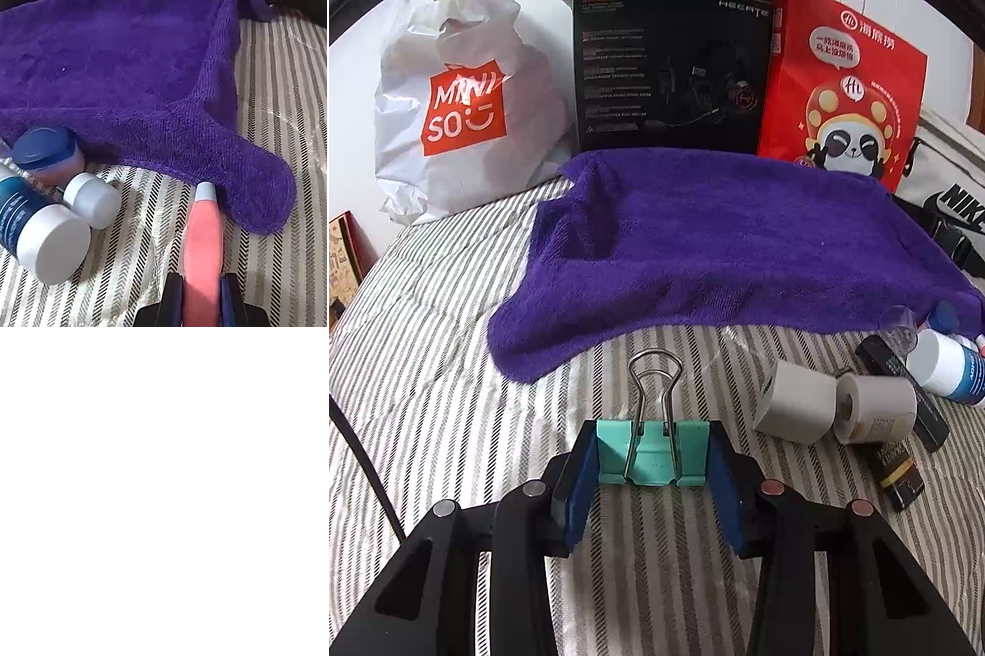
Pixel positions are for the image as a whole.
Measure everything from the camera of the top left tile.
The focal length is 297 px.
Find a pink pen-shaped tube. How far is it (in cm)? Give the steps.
Position in the image: (202, 261)
Opposite edges: (183, 281), (220, 283)
Apparent size = sqrt((220 - 183)^2 + (283 - 281)^2) = 37 px
True size ≈ 1.4 cm
Depth = focal length * true size / apparent size = 297 * 1.4 / 37 = 11.2 cm
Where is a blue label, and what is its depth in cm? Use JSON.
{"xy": [22, 218], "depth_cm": 11.2}
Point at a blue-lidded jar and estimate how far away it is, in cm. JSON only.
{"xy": [49, 154], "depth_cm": 13.4}
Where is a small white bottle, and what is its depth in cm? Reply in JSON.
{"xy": [92, 200], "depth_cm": 13.2}
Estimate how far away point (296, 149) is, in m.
0.166
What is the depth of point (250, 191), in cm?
13.0
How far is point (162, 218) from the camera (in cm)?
14.7
